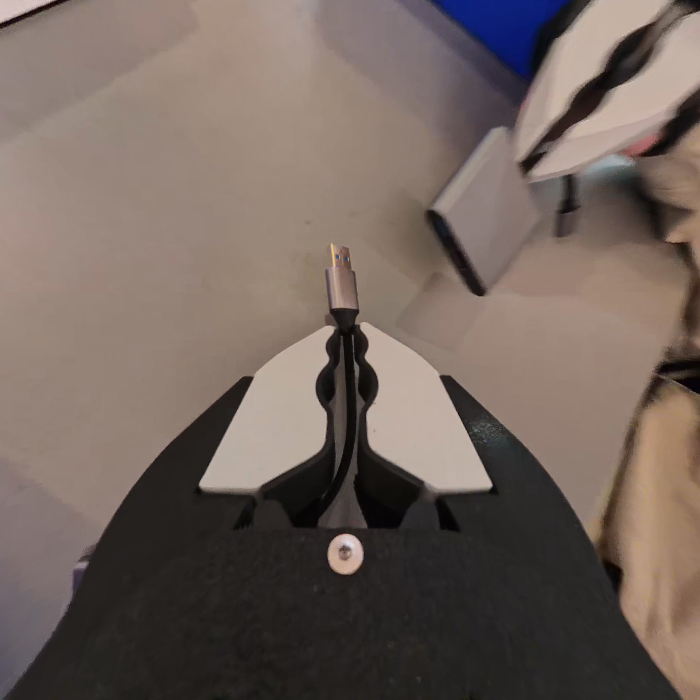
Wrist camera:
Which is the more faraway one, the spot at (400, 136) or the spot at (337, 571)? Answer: The farther one is the spot at (400, 136).
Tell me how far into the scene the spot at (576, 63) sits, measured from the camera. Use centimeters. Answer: Depth: 13.7 cm.
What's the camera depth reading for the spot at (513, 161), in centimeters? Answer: Maybe 13.8 cm.
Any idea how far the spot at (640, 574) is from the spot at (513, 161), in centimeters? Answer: roughly 35.0 cm
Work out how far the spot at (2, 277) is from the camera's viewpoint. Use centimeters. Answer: Roughly 15.4 cm.
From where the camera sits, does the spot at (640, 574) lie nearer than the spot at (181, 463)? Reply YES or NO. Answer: NO
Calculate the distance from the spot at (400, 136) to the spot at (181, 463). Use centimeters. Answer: ~26.1 cm
